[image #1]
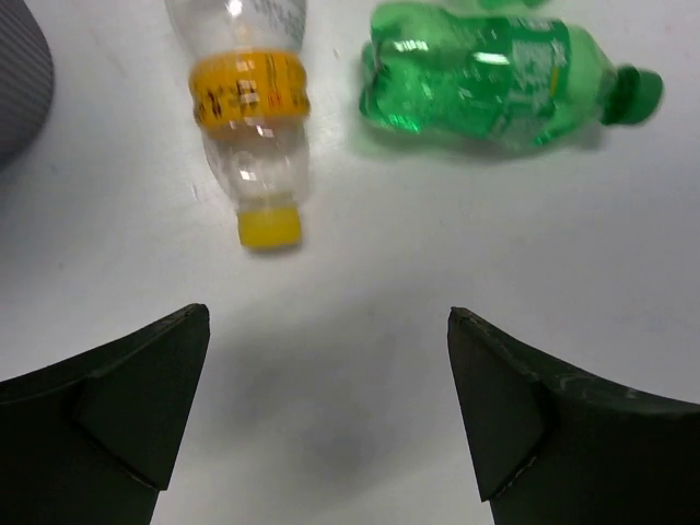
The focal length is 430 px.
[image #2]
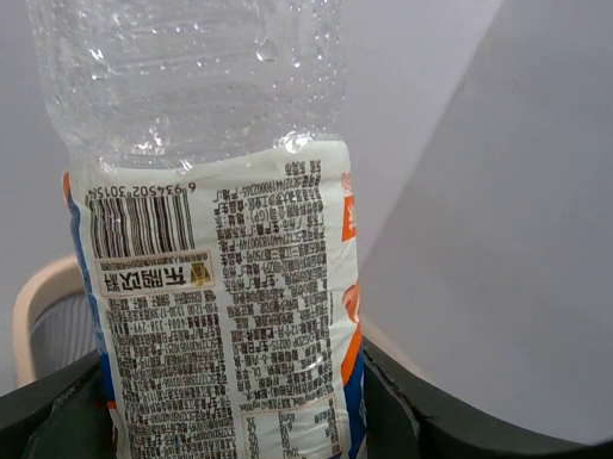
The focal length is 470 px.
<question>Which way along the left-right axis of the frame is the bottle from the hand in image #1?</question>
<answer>Right</answer>
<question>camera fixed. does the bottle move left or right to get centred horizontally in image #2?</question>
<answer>Right</answer>
